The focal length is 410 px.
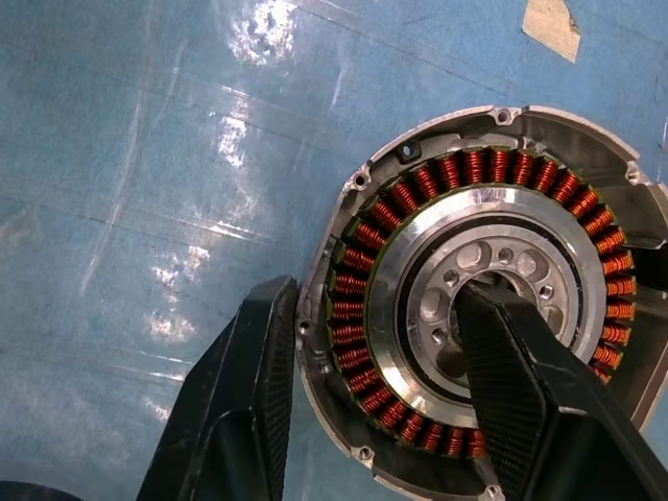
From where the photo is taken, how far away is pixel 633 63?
145mm

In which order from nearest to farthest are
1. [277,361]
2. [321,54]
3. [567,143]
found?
[277,361]
[567,143]
[321,54]

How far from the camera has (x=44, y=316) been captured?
0.340ft

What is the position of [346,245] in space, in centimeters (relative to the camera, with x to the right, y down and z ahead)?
(0.4, -0.2, 9.9)

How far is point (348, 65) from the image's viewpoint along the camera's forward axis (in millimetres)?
122

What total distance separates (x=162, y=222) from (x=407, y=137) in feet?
0.219

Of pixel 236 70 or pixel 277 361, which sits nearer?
pixel 277 361

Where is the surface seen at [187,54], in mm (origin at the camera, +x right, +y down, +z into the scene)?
(-39, -54, 113)

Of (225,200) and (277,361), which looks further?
(225,200)

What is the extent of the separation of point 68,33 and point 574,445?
0.463 ft

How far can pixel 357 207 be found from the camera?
101 millimetres

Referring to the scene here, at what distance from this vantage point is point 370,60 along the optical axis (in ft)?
0.405

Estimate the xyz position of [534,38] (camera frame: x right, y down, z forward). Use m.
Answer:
(0.068, -0.071, 0.136)

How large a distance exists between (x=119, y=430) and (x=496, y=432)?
92mm

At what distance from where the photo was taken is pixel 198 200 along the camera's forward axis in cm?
11.3

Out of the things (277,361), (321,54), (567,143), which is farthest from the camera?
(321,54)

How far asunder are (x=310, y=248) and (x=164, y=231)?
0.130 feet

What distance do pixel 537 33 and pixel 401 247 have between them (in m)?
0.096

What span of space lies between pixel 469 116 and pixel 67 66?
101 mm

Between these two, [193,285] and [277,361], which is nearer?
[277,361]

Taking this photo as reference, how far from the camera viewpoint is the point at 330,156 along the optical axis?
0.120 metres

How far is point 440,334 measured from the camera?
0.100 meters

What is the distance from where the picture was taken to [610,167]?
0.326 ft
